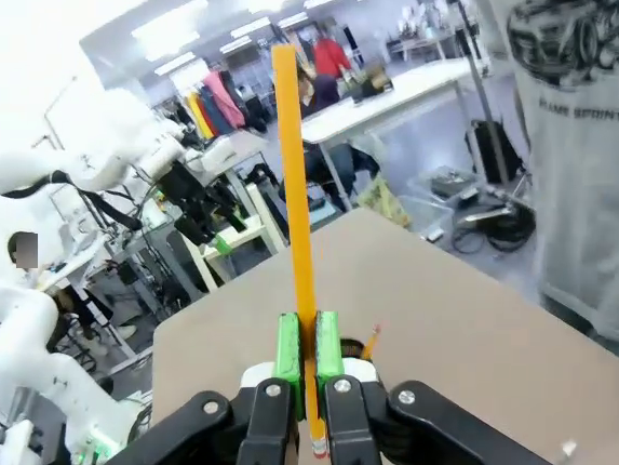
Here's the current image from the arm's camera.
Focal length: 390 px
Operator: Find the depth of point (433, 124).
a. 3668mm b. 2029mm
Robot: a
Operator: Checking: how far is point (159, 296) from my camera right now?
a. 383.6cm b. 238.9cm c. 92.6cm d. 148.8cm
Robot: b
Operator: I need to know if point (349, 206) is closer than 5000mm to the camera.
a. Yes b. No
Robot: a
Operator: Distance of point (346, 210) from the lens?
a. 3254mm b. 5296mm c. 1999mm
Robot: c
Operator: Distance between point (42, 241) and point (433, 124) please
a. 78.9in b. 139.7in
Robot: b
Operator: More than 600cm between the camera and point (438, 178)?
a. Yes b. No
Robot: b
